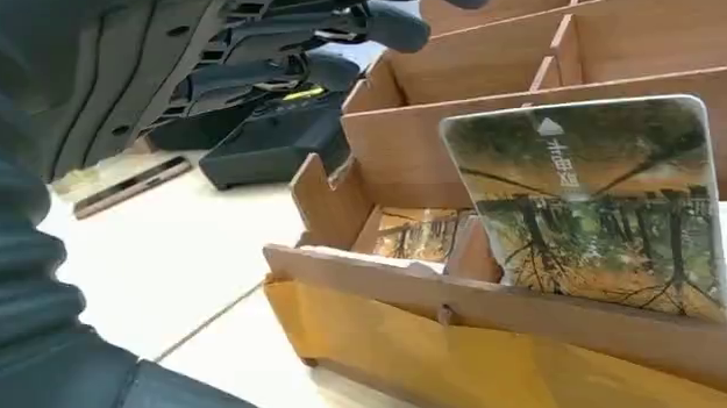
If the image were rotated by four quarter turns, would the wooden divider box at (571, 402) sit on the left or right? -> Right.
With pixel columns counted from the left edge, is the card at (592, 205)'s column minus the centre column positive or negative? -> Positive.
